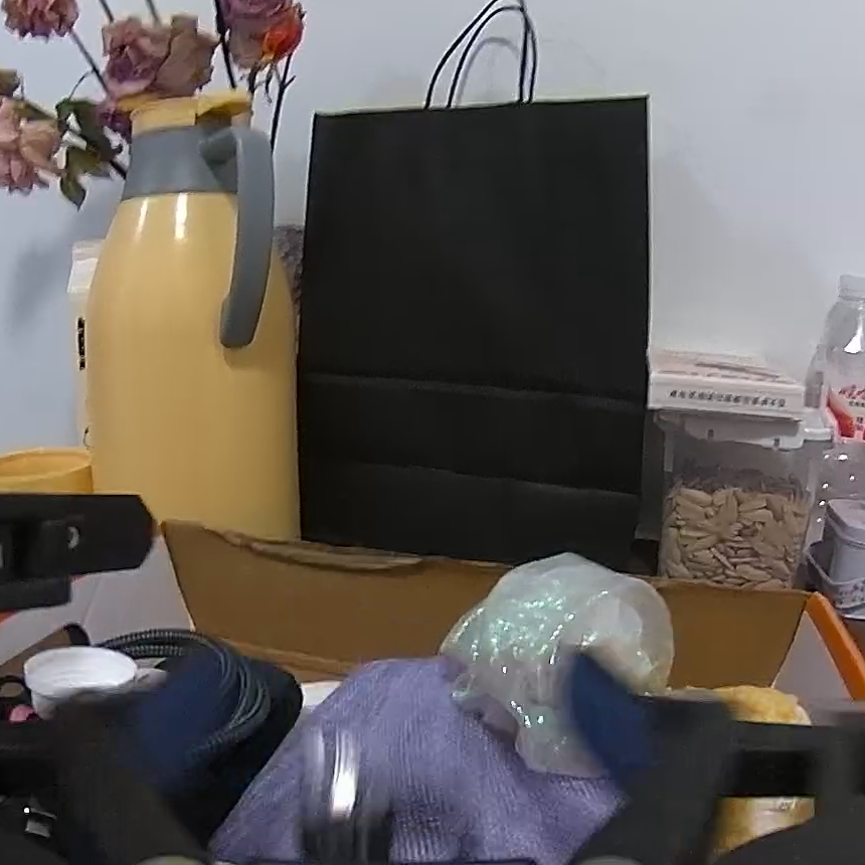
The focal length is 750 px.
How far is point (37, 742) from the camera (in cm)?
7.7
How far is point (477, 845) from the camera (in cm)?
17.8
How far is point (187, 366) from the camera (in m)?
0.422
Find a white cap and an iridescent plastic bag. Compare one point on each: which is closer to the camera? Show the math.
White cap: at (852, 288), depth ≈ 47.1 cm
Iridescent plastic bag: at (550, 610), depth ≈ 20.0 cm
Comparison: 20.0 < 47.1
Answer: iridescent plastic bag
